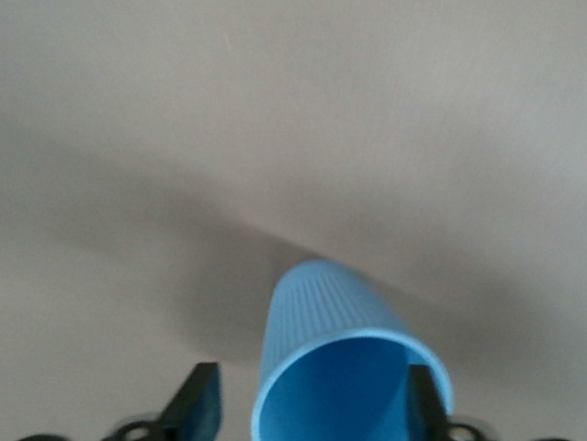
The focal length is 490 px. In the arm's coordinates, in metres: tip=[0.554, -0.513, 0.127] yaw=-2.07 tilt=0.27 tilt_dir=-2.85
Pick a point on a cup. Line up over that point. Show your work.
Cup: pixel (328, 417)
Where the gripper would land: (286, 291)
Gap right in the picture ≈ 0.014 m
Gap up in the picture ≈ -0.047 m
Picture right, in the arm's axes = (cos(yaw), sin(yaw)) = (cos(-2.07), sin(-2.07)) = (-0.479, -0.878)
Picture up, in the arm's axes = (-sin(yaw), cos(yaw)) = (0.878, -0.479)
Move = gap right * picture right + gap up * picture up = 0.014 * (-0.479, -0.878) + (-0.047) * (0.878, -0.479) = (-0.048, 0.010) m
New position = tip + move = (0.554, -0.513) + (-0.048, 0.010) = (0.506, -0.503) m
Distance to move = sqrt((-0.048)^2 + 0.010^2) = 0.049 m
Lined up before the move (within 0.02 m)? 0.049 >= 0.02, so no
